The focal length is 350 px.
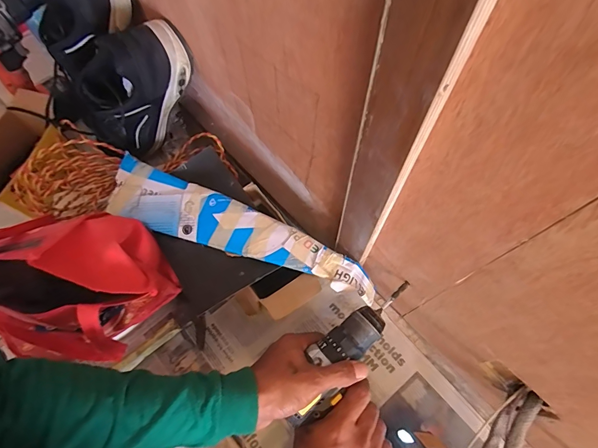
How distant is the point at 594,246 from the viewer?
0.197 m

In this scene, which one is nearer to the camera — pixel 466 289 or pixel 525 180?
pixel 525 180

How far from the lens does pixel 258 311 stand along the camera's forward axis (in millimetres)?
543

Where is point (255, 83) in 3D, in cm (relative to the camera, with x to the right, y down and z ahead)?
(-4.9, -15.8, 39.9)

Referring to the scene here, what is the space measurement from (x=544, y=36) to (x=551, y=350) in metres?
0.257

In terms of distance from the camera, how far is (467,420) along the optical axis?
18.71 inches

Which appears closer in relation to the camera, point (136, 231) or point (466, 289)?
point (466, 289)

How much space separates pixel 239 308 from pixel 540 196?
43.8 centimetres

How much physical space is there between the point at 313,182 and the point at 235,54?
172 millimetres

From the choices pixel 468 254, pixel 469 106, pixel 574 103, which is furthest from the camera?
pixel 468 254

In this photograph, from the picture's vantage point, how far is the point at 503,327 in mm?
330

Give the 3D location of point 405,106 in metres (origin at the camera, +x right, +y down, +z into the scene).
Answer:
(0.063, -0.069, 0.211)

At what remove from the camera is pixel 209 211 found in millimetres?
490

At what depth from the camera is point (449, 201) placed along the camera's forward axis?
0.881 ft

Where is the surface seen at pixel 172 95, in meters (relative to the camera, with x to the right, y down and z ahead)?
(-0.185, -0.188, 0.516)

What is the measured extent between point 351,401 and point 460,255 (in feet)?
0.682

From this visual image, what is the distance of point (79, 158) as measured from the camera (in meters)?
0.533

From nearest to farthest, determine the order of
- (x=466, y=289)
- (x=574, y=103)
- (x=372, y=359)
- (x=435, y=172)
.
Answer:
(x=574, y=103)
(x=435, y=172)
(x=466, y=289)
(x=372, y=359)

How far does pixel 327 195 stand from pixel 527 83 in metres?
0.292

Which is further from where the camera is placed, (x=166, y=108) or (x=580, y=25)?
(x=166, y=108)

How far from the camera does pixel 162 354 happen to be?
520mm

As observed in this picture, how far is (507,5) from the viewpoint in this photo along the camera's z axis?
0.152m

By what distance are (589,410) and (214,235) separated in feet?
1.413
